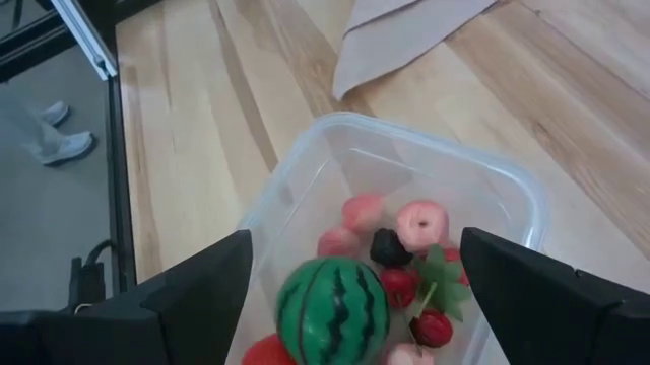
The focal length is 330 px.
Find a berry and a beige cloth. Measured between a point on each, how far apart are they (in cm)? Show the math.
Berry: pixel (423, 217), depth ≈ 17.6 cm
Beige cloth: pixel (398, 26), depth ≈ 31.1 cm
Offset in the image plane ≈ 16.9 cm
Depth offset = 31.1 - 17.6 = 13.5 cm
Total distance = √(offset in the image plane² + depth offset²) = √(16.9² + 13.5²) = 21.6 cm
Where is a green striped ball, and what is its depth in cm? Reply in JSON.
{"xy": [332, 312], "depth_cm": 14.7}
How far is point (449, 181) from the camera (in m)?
0.17
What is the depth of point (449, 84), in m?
0.28
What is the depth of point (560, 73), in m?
0.26
